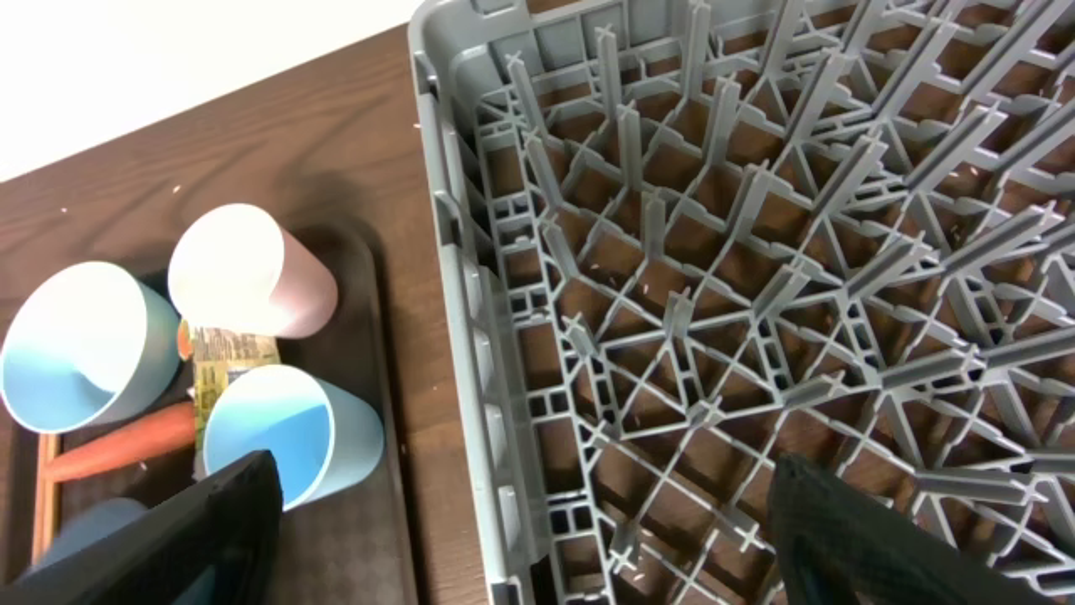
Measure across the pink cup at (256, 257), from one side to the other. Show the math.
Real size ≈ 7.5 cm
Edges: (246, 332), (263, 211)
Size in pixels = √((263 - 246)² + (332 - 211)²) = 122 px
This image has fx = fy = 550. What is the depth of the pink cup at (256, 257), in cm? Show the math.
Depth = focal length · real size / size in pixels = 550 · 7.5 / 122 = 33.8 cm
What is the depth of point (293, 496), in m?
0.297
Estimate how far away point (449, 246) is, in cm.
27.6
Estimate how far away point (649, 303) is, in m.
0.339
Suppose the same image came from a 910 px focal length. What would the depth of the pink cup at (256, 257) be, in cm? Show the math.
Depth = focal length · real size / size in pixels = 910 · 7.5 / 122 = 55.9 cm
